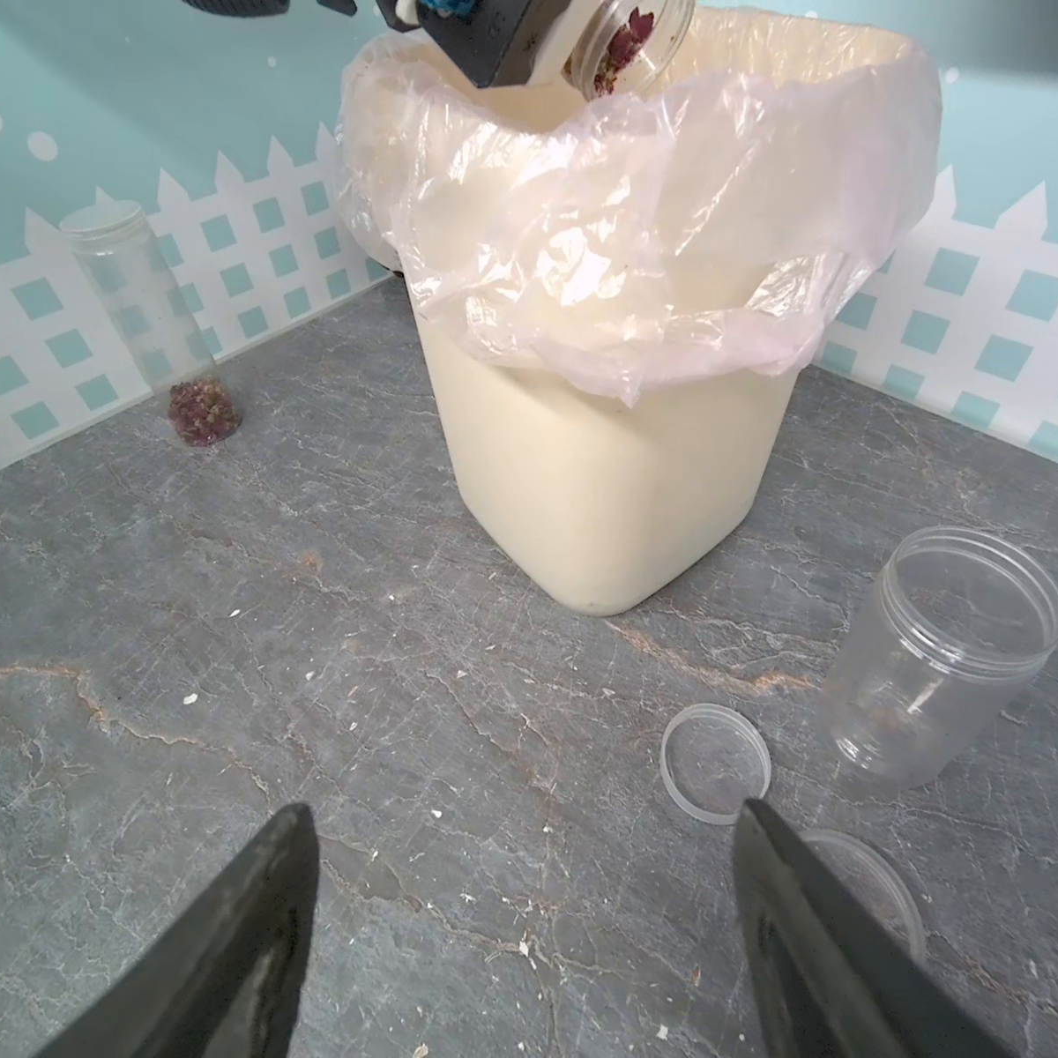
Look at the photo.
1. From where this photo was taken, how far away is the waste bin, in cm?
Approx. 27.9 cm
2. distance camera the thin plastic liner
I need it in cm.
Approx. 17.4 cm
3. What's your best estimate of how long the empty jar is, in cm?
Approx. 13.0 cm
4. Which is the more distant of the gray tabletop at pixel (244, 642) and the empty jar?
The gray tabletop
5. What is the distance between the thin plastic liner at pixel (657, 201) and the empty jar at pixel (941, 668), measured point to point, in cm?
Approx. 20.0 cm
